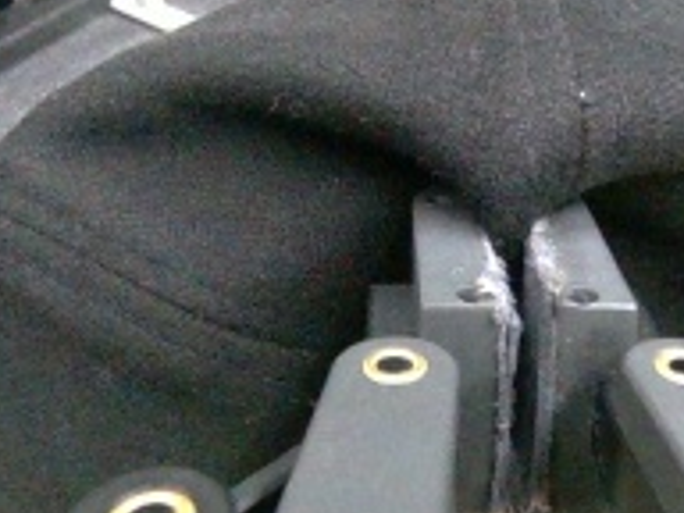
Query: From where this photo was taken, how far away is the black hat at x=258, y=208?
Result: Roughly 0.104 m.
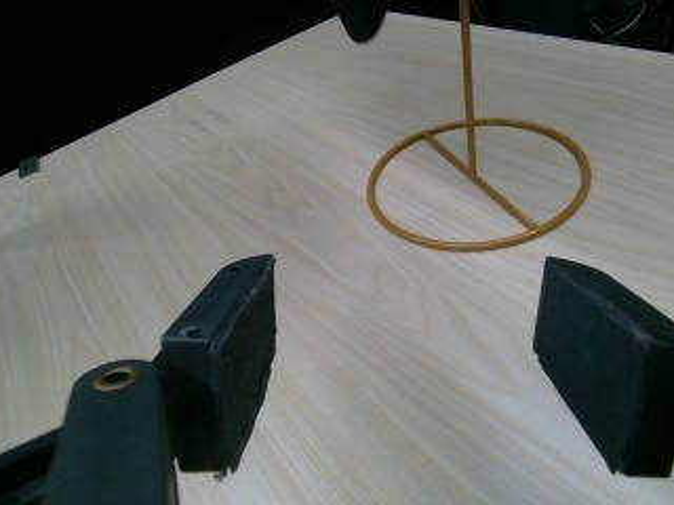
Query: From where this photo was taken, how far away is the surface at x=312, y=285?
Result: Roughly 0.301 m.
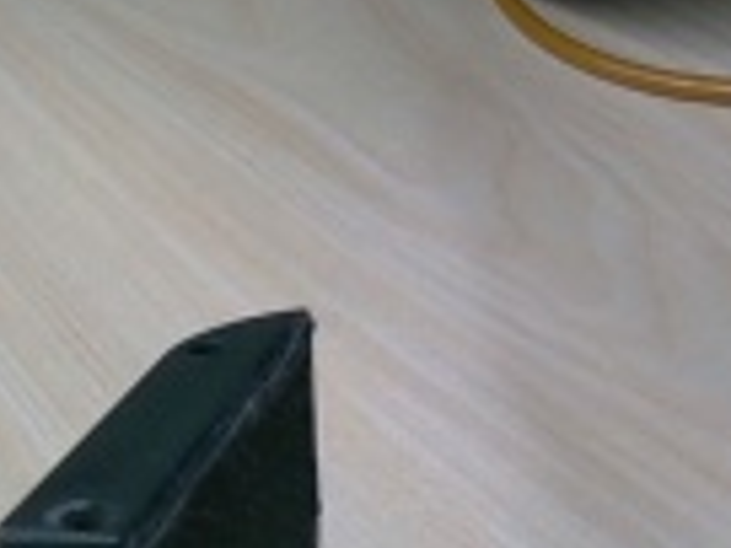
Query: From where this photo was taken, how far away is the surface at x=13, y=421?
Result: Roughly 0.241 m.
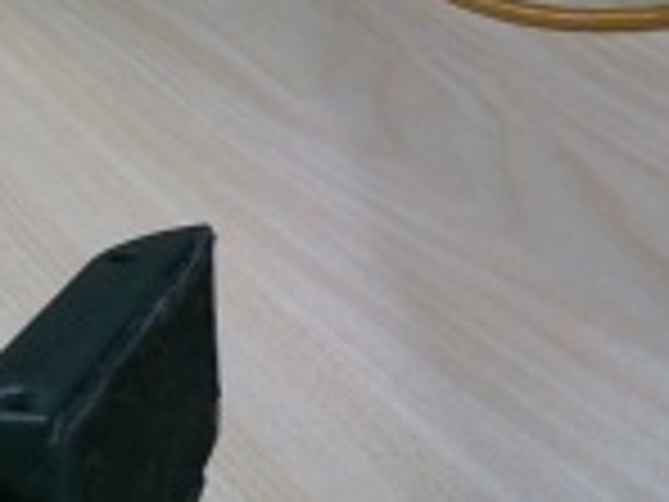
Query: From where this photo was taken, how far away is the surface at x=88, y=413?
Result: Roughly 0.072 m.
